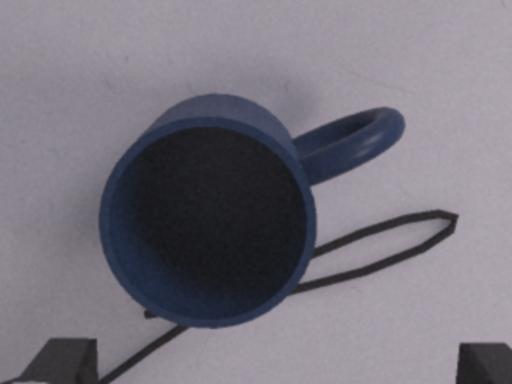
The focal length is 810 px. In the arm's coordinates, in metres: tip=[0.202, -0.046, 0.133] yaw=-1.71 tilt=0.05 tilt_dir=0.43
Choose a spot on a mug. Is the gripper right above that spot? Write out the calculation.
Mug: pixel (226, 206)
Going straight down, the gripper lands at: (264, 186)
Offset right in the image ≈ -0.014 m
Offset up in the image ≈ -0.008 m
Image right, in the arm's axes = (cos(yaw), sin(yaw)) = (cos(-1.71), sin(-1.71)) = (-0.139, -0.990)
Image up, in the arm's axes = (-sin(yaw), cos(yaw)) = (0.990, -0.139)
Move = offset right * image right + offset up * image up = -0.014 * (-0.139, -0.990) + (-0.008) * (0.990, -0.139) = (-0.006, 0.015) m
Target = tip + move = (0.202, -0.046) + (-0.006, 0.015) = (0.196, -0.031) m
Distance to move = sqrt((-0.006)^2 + 0.015^2) = 0.016 m
Lined up (within 0.02 m)? 0.016 < 0.02, so yes
